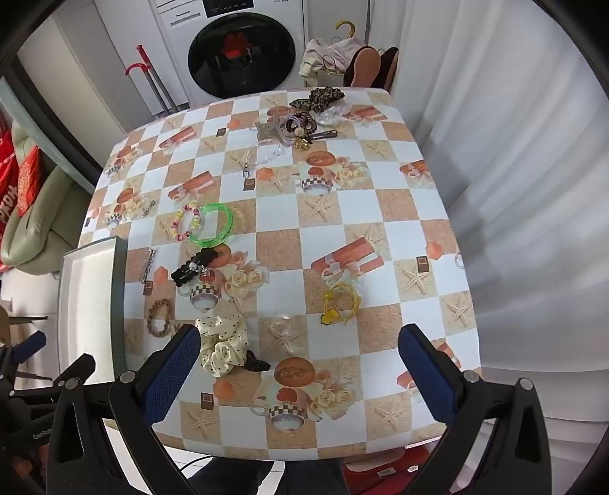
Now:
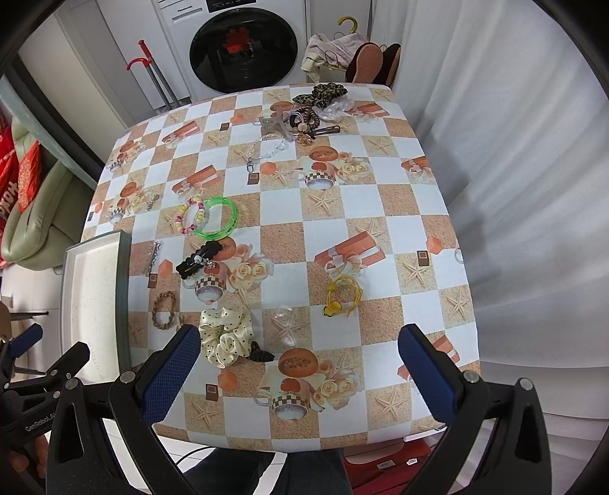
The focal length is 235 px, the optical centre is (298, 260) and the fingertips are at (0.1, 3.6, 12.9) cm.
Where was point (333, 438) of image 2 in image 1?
[331, 448]
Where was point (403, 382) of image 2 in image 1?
[403, 391]
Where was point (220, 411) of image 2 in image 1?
[216, 420]
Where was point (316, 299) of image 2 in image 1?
[313, 307]
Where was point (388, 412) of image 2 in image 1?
[388, 422]
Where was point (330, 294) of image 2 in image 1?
[327, 301]
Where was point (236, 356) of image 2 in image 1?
[232, 365]
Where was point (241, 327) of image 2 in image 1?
[236, 336]
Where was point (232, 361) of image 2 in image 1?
[227, 370]
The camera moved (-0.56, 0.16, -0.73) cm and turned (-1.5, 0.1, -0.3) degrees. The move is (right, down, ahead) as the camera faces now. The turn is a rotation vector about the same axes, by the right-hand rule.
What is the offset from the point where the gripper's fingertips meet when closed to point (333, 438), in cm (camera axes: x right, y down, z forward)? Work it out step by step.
Same point in image 1: (331, 448)
Lens distortion: too large to triangulate
Estimated depth ≈ 25.1 cm
Right of the camera ≈ 4.8 cm
Down from the camera ≈ 24.4 cm
From the fingertips = (right, down, depth) − fingertips = (4.8, 24.4, 25.1) − (0.1, 3.6, 12.9) = (4.7, 20.8, 12.2) cm
Between the fingers? no
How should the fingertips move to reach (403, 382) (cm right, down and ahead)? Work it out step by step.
Same point in image 1: (403, 391)
Lens distortion: too large to triangulate
Estimated depth ≈ 27.3 cm
Right of the camera ≈ 14.6 cm
Down from the camera ≈ 17.1 cm
From the fingertips = (right, down, depth) − fingertips = (14.6, 17.1, 27.3) − (0.1, 3.6, 12.9) = (14.5, 13.5, 14.4) cm
Between the fingers? no
